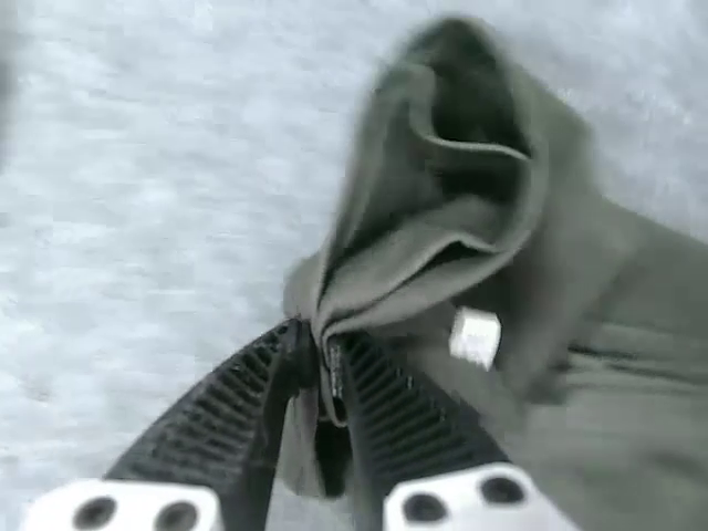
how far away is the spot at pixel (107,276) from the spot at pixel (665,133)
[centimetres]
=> 22.5 cm.
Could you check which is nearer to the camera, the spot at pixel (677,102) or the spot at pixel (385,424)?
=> The spot at pixel (385,424).
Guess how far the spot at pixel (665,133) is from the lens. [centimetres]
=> 18.5 cm.
